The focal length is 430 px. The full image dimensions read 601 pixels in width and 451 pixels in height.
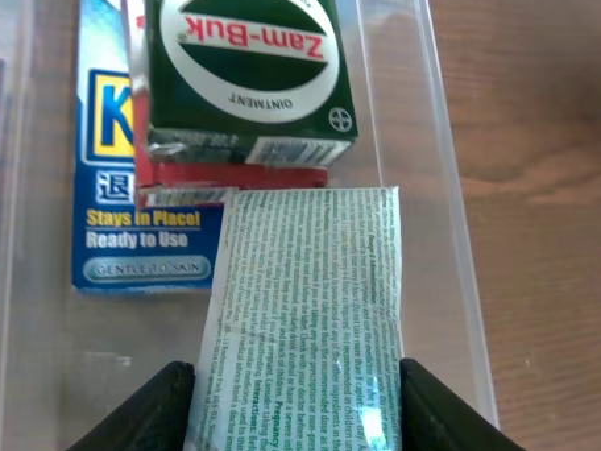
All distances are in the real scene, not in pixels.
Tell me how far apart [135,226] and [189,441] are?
0.10m

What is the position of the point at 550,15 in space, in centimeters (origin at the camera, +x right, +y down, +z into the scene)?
(19.1, -16.1, 33.5)

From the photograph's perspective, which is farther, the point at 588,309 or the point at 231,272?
the point at 588,309

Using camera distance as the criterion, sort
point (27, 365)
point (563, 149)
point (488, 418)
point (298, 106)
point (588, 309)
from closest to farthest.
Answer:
point (298, 106), point (27, 365), point (488, 418), point (588, 309), point (563, 149)

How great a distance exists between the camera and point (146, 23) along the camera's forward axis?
12.0cm

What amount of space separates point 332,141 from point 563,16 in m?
0.32

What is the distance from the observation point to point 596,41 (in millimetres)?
347

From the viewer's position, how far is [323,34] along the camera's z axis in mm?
137

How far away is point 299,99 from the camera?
12.9cm

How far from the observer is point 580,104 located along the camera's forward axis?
1.051 ft

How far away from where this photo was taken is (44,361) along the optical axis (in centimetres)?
16.7

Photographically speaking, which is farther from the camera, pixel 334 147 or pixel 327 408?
pixel 334 147

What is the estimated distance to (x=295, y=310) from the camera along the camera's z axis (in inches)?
3.44

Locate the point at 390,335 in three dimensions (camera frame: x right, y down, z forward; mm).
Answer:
(18, 22, 86)

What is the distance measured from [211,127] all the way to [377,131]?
0.15 meters

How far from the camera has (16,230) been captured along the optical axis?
175 millimetres

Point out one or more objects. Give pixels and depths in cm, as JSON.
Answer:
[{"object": "blue packet", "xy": [110, 191], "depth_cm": 16.0}, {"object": "green Zam-Buk box", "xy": [249, 61], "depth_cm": 12.6}]

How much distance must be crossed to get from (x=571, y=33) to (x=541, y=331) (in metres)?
0.24
